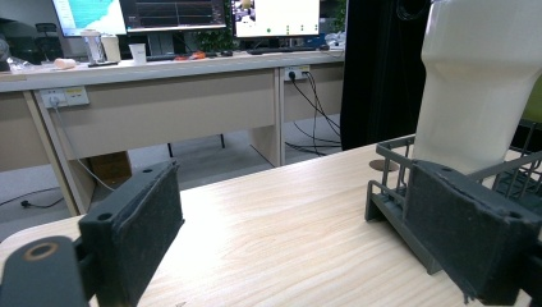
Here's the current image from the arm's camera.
Point (343, 234) sits 32.3 centimetres from the camera.
Point (458, 166) sits 25.5 centimetres from the camera.
Point (165, 155) sits 224.9 centimetres from the camera.
Point (216, 85) sits 151.4 centimetres from the camera.
Point (182, 118) sits 151.3 centimetres from the camera.
Point (482, 59) sits 21.2 centimetres from the camera.
By my estimate, point (243, 285) is 26.0 centimetres from the camera.
